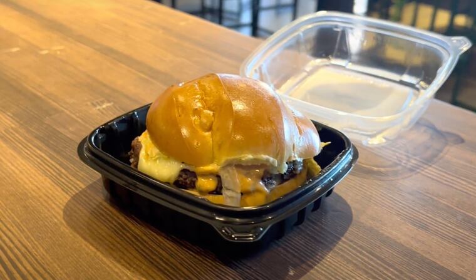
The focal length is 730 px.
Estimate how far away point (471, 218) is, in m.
0.50
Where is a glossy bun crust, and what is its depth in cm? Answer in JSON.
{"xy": [229, 124], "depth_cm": 43.8}
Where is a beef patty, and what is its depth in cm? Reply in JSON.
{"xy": [191, 176], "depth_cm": 44.7}
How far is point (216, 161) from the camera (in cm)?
43.9
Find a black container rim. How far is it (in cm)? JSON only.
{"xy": [205, 205], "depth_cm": 41.4}
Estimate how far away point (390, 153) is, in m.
0.59
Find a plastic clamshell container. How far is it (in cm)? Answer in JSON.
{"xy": [198, 208], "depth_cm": 41.7}
